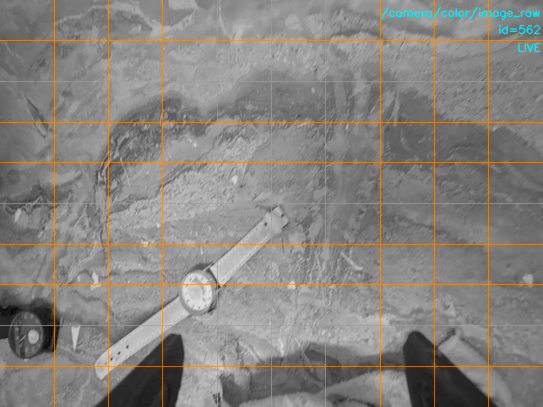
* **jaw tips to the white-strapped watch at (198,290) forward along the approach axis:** 0.09 m
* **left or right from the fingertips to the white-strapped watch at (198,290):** Left
